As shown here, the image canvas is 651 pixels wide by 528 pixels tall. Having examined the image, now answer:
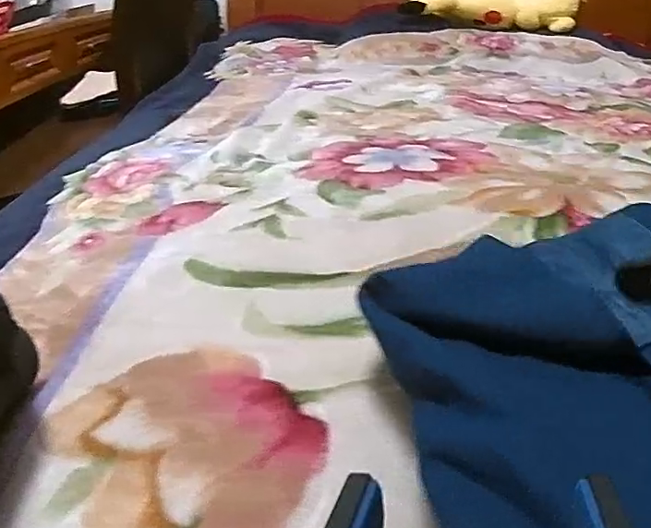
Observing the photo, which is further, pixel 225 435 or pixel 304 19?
pixel 304 19

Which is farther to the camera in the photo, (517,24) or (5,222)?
(517,24)

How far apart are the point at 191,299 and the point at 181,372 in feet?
0.26

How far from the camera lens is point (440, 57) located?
1.30m

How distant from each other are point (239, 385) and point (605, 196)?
0.38 meters

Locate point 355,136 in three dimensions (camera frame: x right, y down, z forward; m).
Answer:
(0.032, -0.162, 0.710)

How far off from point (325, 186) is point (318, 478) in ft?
1.17

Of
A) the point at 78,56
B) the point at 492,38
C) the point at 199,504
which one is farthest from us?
the point at 78,56

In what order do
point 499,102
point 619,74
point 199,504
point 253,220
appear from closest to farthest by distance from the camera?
1. point 199,504
2. point 253,220
3. point 499,102
4. point 619,74

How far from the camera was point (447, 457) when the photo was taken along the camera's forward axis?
0.18m

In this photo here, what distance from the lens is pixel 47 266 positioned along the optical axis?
466 mm

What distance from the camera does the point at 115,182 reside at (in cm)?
66.1

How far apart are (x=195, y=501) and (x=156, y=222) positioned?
34.1cm

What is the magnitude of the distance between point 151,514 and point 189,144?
63.3 cm

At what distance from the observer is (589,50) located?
1318 mm

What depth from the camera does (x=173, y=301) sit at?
15.04 inches

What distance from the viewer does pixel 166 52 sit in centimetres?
128.0

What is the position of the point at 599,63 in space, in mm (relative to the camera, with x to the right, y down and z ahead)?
(648, -529, 1244)

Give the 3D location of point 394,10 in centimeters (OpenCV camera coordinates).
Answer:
(15.4, -71.4, 148.2)

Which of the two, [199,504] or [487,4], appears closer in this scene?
[199,504]

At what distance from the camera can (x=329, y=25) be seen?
5.067 feet

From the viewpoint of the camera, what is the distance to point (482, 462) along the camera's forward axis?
0.567ft

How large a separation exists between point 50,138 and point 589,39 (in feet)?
4.78
